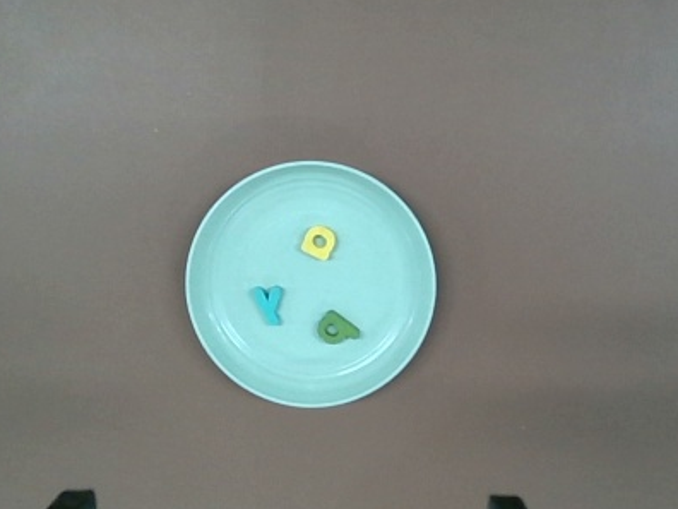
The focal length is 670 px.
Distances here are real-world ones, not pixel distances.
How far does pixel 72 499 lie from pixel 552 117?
47.4 cm

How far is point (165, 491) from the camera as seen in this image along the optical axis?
1.915 feet

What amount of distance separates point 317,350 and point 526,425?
0.19 metres

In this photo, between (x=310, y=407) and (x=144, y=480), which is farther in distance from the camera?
(x=144, y=480)

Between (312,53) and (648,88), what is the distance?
265 mm

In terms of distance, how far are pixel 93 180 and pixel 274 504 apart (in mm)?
319

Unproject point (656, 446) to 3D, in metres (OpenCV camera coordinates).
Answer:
(0.272, 0.165, 0.560)

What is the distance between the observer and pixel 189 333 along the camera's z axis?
56.2cm

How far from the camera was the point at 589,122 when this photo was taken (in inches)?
20.67

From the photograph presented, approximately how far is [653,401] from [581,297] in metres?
0.11

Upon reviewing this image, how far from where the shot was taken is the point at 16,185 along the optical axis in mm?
549

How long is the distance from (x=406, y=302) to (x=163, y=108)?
0.823ft

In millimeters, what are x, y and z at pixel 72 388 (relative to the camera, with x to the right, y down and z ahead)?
(-232, 116, 573)

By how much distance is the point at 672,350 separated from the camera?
1.798 feet

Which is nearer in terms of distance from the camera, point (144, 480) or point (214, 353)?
point (214, 353)

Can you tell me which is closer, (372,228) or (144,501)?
(372,228)

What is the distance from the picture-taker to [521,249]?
0.54 m

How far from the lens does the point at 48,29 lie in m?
0.53

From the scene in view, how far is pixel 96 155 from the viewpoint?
0.54m

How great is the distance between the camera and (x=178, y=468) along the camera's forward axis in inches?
22.83

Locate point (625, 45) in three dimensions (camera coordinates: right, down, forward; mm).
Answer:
(223, -163, 516)
